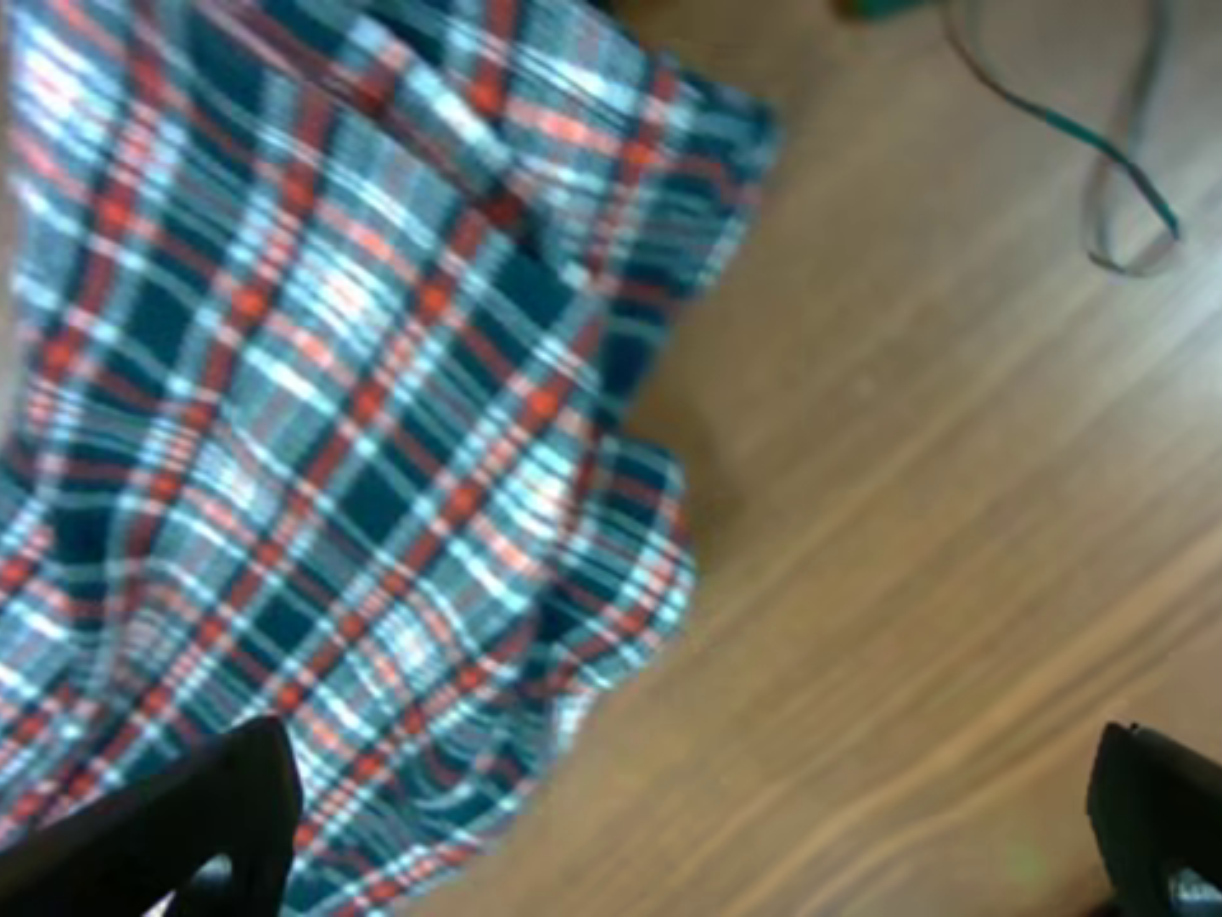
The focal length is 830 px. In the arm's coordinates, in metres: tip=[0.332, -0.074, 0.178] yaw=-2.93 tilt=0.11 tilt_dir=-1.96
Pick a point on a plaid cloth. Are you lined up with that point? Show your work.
Plaid cloth: at (383, 205)
Spot straight below the gripper: (680, 372)
Gap right in the image ≈ -0.068 m
Gap up in the image ≈ 0.056 m
Image right, in the arm's axes = (cos(yaw), sin(yaw)) = (cos(-2.93), sin(-2.93)) = (-0.978, -0.210)
Image up, in the arm's axes = (-sin(yaw), cos(yaw)) = (0.210, -0.978)
Move = gap right × image right + gap up × image up = -0.068 × (-0.978, -0.210) + 0.056 × (0.210, -0.978) = (0.078, -0.040) m
New position = tip + move = (0.332, -0.074) + (0.078, -0.040) = (0.410, -0.114) m
Length of the move = √(0.078² + (-0.040)²) = 0.088 m
Lined up (within 0.02 m)? 0.088 ≥ 0.02, so no
